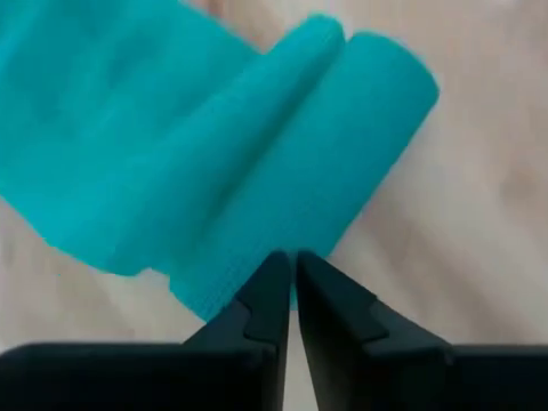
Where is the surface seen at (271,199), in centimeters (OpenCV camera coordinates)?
(-0.1, -0.2, 11.1)

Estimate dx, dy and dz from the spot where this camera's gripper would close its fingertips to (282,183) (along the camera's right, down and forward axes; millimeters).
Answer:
(-4, -25, 2)

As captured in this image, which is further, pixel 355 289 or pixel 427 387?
pixel 355 289

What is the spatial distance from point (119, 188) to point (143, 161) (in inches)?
0.46

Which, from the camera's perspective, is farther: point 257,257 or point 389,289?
point 389,289

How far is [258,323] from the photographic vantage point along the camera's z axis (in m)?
0.06

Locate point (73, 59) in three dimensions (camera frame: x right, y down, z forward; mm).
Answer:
(-75, -54, 133)

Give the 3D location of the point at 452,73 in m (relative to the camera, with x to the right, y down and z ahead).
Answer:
(0.067, -0.049, 0.139)

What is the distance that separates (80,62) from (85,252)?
0.237 ft

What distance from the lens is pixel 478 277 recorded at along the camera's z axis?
0.430ft

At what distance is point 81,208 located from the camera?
11.8 cm

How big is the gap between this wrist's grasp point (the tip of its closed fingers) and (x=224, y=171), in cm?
3.6

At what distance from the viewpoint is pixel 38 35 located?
131 millimetres

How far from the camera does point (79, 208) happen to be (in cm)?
11.9

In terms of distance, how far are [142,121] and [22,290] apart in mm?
80

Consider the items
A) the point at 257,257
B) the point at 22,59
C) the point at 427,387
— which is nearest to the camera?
the point at 427,387

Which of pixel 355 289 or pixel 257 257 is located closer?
pixel 355 289

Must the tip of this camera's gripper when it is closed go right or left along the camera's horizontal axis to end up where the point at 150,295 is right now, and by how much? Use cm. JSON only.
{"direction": "left", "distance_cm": 5.2}

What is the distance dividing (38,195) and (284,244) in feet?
0.29

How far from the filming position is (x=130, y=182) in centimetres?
11.5

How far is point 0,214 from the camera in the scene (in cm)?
14.0

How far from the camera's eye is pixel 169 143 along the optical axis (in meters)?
0.12

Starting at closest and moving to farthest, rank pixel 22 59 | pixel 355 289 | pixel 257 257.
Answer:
1. pixel 355 289
2. pixel 257 257
3. pixel 22 59

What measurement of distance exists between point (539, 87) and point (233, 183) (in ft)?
0.39

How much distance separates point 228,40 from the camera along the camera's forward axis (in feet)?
0.44

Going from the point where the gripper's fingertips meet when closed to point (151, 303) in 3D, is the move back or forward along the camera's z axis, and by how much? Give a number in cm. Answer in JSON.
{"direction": "forward", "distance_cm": 2.5}
